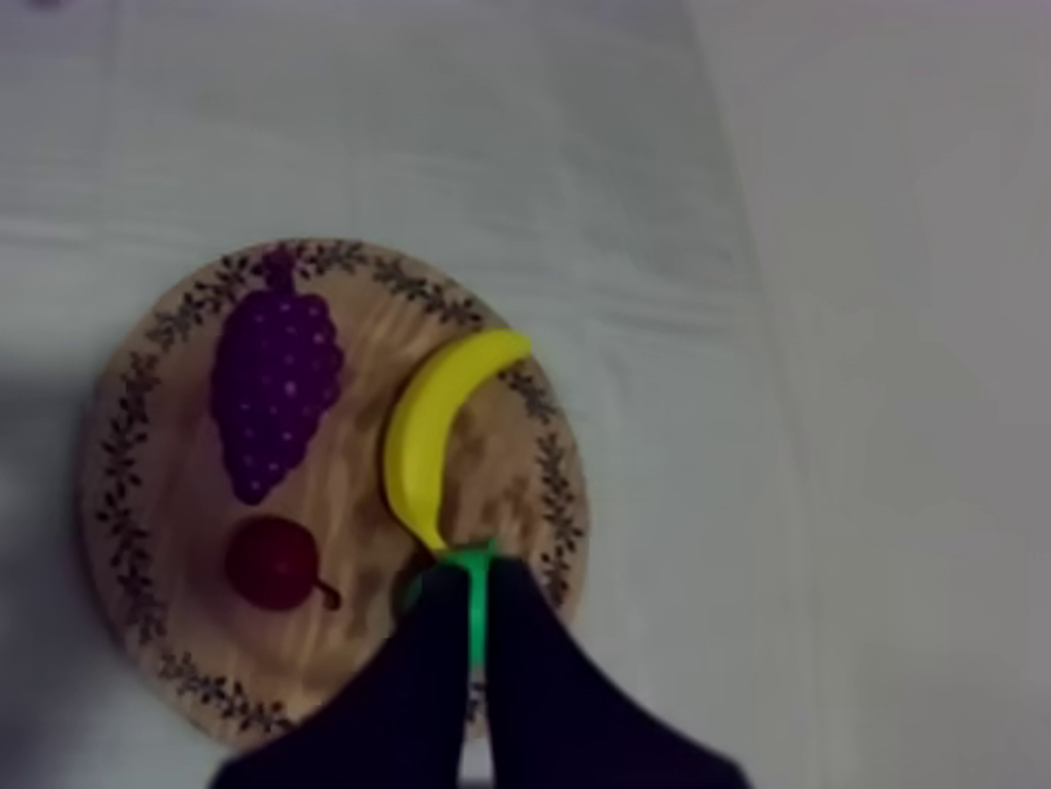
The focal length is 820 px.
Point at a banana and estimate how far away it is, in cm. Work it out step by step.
Position in the image: (456, 368)
Edges: (402, 520), (482, 333)
Span in the image = √((482 − 402)² + (520 − 333)²) = 203 px
Real span ≈ 12.6 cm
Depth = focal length × real span / span in the image = 820 × 12.6 / 203 = 50.9 cm
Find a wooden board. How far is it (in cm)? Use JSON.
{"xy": [246, 664], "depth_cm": 40.6}
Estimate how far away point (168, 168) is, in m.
0.45
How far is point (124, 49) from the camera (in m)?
0.45
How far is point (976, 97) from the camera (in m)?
0.57
